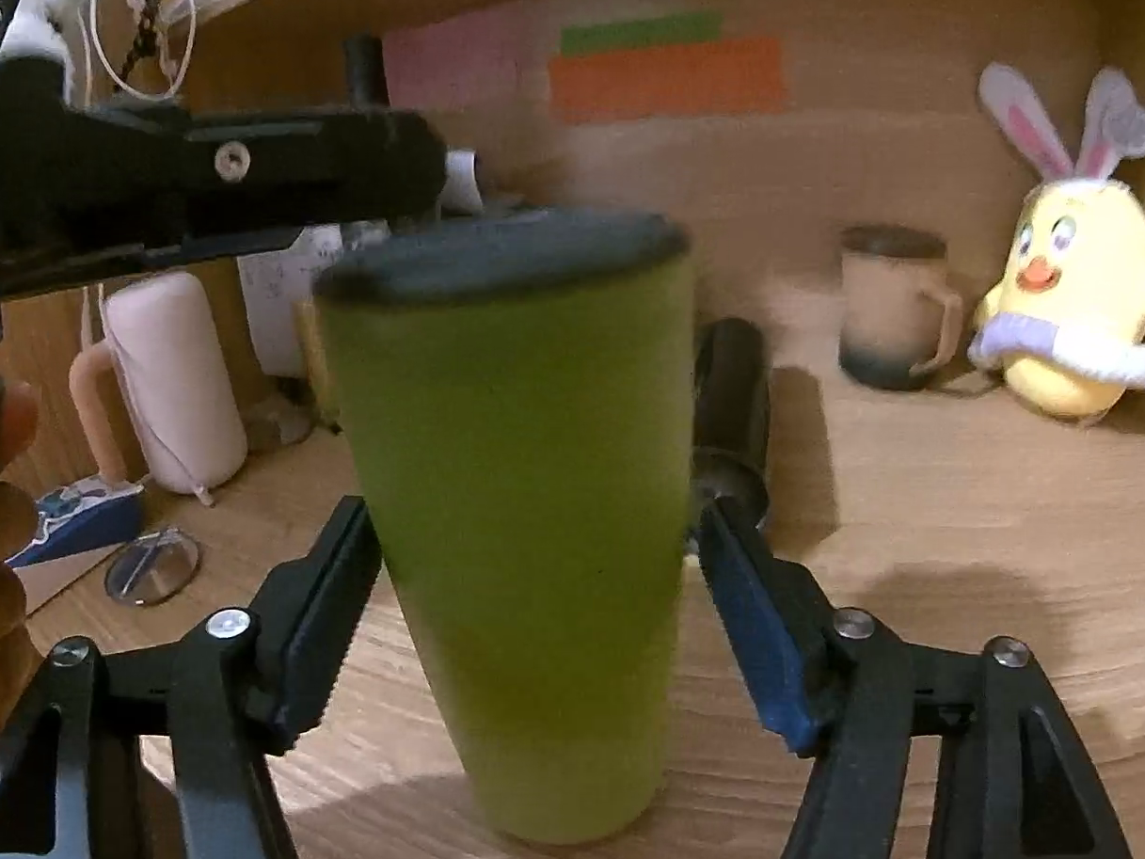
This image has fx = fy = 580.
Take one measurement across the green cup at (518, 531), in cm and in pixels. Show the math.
Real size ≈ 5.3 cm
Endpoints: (383, 549), (686, 509)
Size in the image = √((686 - 383)² + (549 - 509)²) = 306 px
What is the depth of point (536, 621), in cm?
9.0
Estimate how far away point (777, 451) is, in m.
0.35
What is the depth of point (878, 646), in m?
0.07
